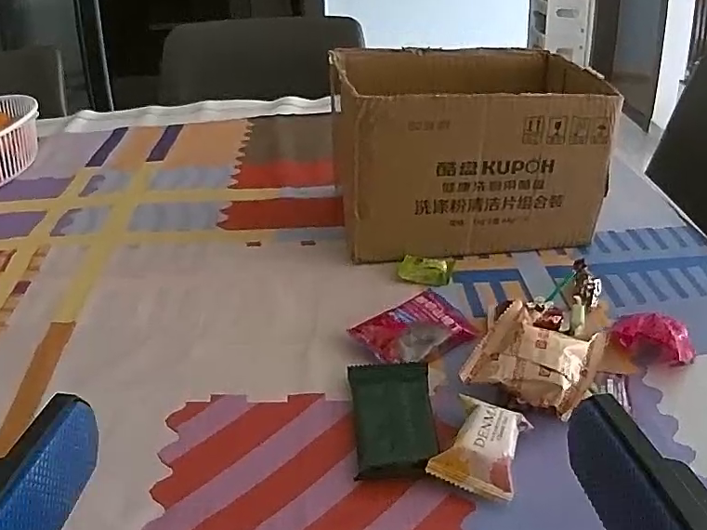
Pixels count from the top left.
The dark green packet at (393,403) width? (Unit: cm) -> 4.8 cm
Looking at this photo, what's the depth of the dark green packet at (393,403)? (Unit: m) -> 0.342 m
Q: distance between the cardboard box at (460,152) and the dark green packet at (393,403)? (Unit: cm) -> 20.2 cm
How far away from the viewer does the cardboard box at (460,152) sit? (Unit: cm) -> 43.4 cm
